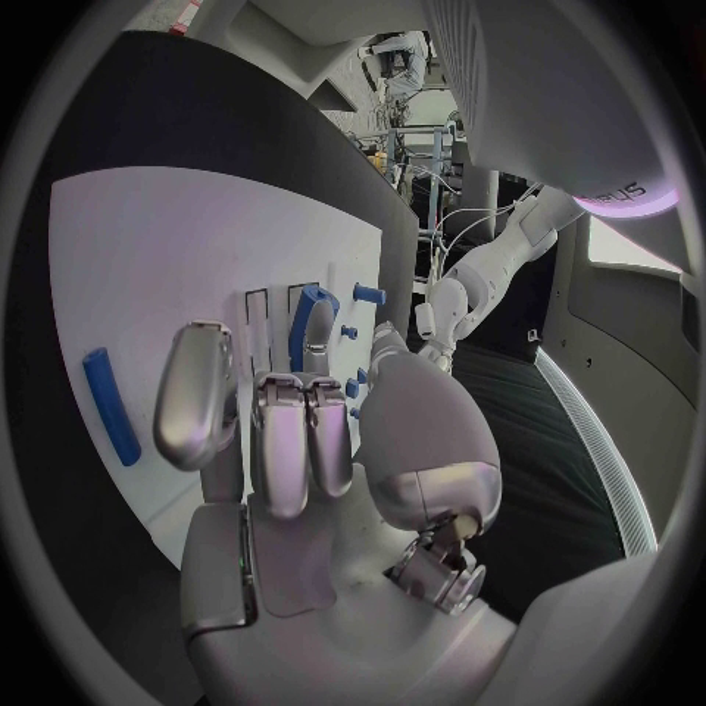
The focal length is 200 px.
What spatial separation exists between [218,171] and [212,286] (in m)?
0.061

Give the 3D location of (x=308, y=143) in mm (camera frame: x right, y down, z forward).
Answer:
(-39, -159, 147)

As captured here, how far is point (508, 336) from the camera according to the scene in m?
2.037

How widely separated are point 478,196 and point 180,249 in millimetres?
1591

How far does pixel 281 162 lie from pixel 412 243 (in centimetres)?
51.8

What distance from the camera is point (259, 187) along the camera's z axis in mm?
119

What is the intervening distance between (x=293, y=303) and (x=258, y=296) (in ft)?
0.103

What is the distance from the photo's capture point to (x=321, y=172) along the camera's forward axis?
0.172m

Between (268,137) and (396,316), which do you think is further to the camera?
(396,316)

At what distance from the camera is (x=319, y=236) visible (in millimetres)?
188

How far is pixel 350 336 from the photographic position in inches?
9.75

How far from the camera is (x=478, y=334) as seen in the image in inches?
87.63

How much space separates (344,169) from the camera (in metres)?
0.205

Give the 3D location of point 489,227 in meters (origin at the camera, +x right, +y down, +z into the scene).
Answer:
(0.991, -0.703, 1.090)

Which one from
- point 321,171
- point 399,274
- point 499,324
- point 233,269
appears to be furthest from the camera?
point 499,324

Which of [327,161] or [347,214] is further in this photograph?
[347,214]

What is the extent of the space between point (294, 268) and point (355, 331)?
10.8 cm

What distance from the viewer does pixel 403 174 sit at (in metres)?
1.282

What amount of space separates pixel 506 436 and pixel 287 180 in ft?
5.775

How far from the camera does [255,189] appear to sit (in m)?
0.116

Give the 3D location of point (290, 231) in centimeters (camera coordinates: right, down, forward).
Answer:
(-5.1, -8.3, 15.5)

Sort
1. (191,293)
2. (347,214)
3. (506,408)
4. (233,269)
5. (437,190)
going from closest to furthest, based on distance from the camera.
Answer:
(191,293)
(233,269)
(347,214)
(437,190)
(506,408)

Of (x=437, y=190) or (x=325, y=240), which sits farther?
(x=437, y=190)
